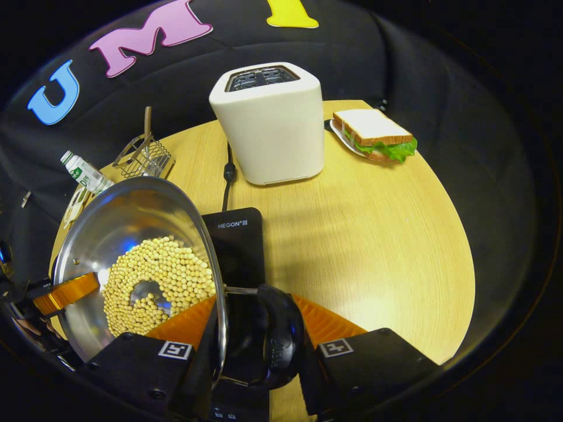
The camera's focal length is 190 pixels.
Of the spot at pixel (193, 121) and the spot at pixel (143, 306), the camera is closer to the spot at pixel (143, 306).
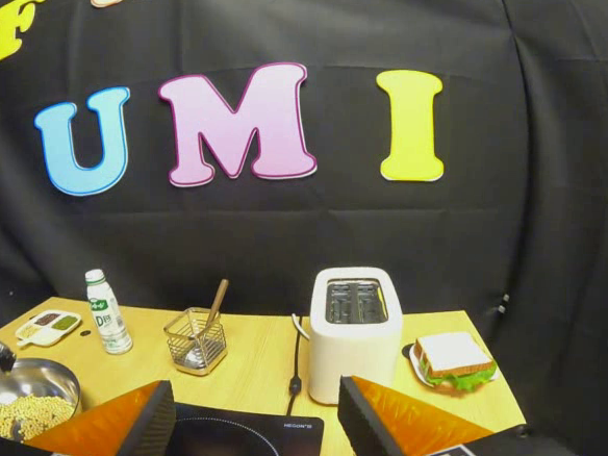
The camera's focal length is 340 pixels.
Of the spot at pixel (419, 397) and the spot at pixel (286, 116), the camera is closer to the spot at pixel (419, 397).
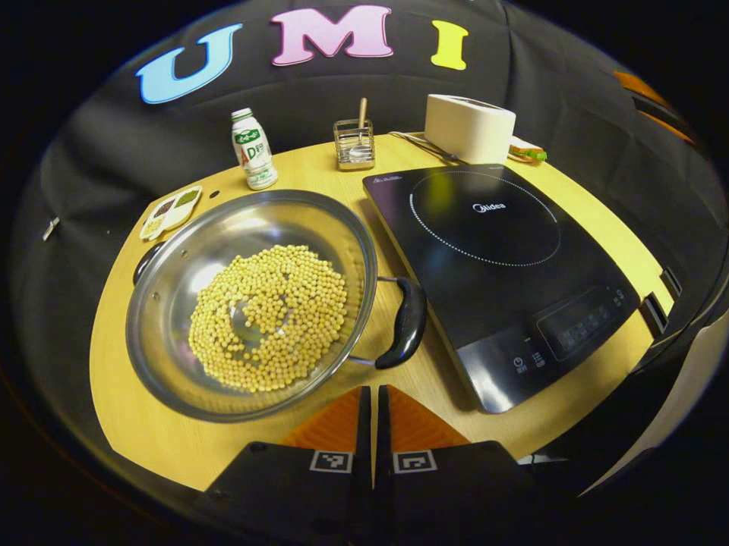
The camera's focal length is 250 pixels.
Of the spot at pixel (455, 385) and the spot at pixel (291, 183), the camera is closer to the spot at pixel (455, 385).
